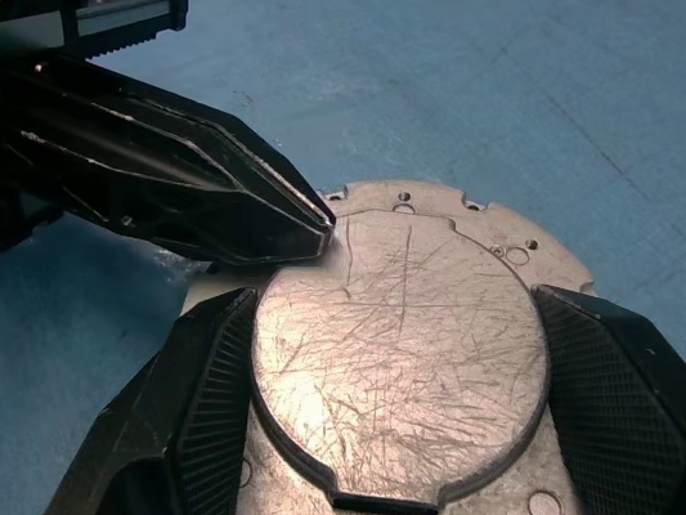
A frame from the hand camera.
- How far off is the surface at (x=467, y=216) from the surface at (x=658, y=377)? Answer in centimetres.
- ~5.7 centimetres
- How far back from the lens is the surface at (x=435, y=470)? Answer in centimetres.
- Close to 7.9 centimetres.
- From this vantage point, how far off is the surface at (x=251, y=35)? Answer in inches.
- That's 8.7 inches.
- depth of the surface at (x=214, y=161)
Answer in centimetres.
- It's about 9.5 centimetres away.
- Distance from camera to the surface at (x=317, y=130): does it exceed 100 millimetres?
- Yep.
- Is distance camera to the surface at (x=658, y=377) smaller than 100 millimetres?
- Yep.
